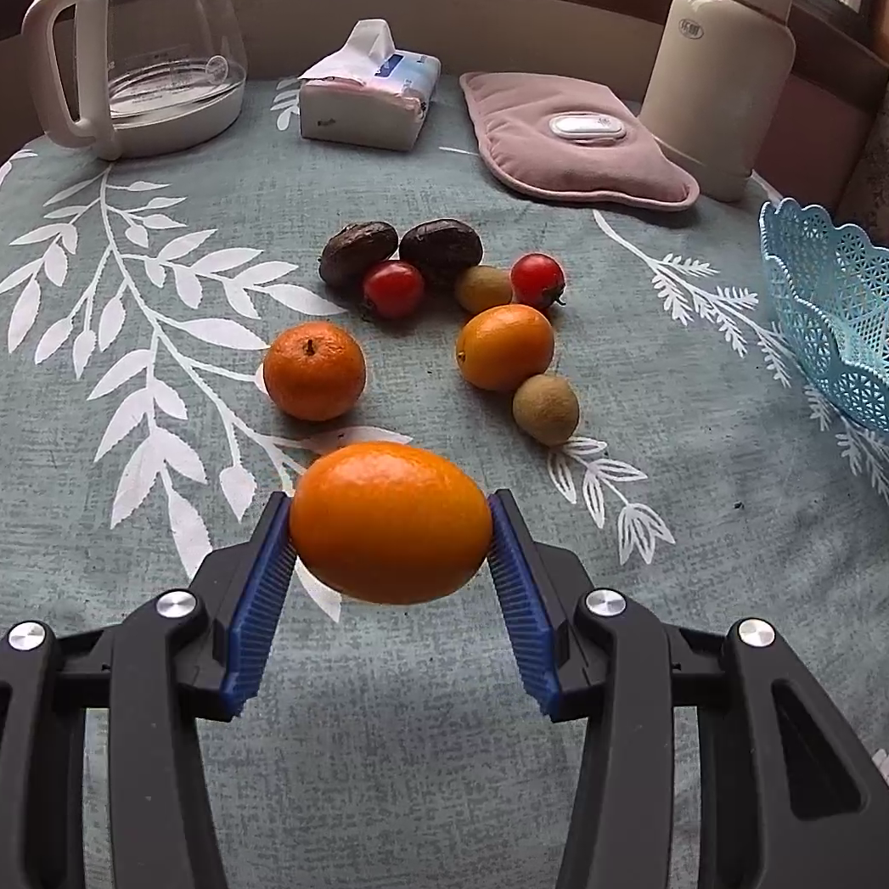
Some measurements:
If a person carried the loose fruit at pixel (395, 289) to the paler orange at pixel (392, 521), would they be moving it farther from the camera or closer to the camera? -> Closer.
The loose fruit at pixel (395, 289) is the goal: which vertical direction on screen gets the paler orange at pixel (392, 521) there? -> Up.
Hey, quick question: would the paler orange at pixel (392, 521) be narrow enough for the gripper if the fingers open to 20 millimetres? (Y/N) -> N.
